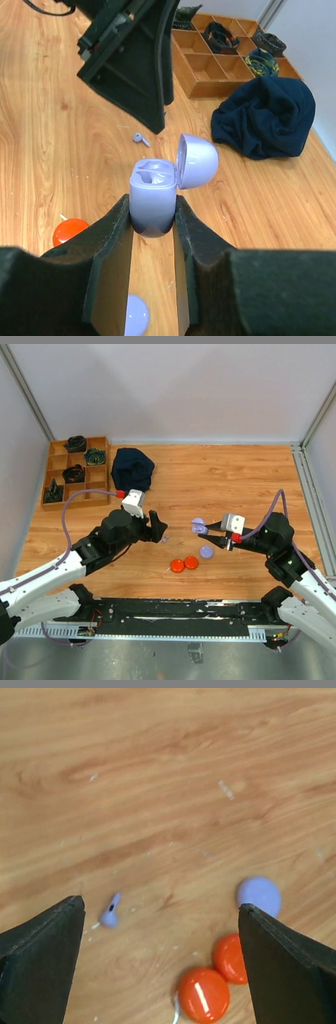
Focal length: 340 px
Q1. Which do the jaws come closer to, the tiny lavender earbud located at [111, 912] or the lavender disc located at [259, 893]?
A1. tiny lavender earbud

